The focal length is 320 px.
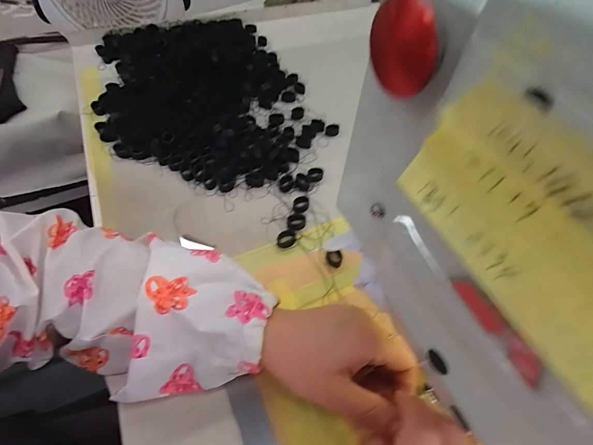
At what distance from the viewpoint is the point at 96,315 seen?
222mm

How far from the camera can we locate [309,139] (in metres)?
0.415

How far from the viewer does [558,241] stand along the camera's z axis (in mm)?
69

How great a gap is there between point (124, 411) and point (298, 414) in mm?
128

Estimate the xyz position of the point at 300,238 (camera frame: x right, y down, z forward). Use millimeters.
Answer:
(4, 16, 326)

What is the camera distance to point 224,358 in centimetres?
21.0

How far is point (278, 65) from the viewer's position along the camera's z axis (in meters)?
0.510

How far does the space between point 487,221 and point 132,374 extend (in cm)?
22.4

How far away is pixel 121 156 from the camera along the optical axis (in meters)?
0.381

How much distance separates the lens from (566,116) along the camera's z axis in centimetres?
6.4

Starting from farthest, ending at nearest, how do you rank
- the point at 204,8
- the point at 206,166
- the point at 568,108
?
the point at 204,8 → the point at 206,166 → the point at 568,108

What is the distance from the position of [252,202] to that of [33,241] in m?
0.190

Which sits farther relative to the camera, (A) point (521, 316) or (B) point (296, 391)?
(B) point (296, 391)

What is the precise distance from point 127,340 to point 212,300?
75 mm

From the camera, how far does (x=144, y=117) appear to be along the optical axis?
0.392 meters

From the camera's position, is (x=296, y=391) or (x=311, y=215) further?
(x=311, y=215)

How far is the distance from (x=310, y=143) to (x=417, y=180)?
32.9 centimetres

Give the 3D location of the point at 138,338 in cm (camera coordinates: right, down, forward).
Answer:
(-10.0, 7.3, 20.3)

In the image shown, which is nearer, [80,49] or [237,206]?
[237,206]

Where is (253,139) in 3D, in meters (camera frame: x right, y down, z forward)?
(-0.053, -0.102, 0.396)

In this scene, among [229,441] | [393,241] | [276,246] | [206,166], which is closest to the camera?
[393,241]

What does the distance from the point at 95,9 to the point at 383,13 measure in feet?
2.111

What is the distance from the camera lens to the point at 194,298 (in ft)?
0.705
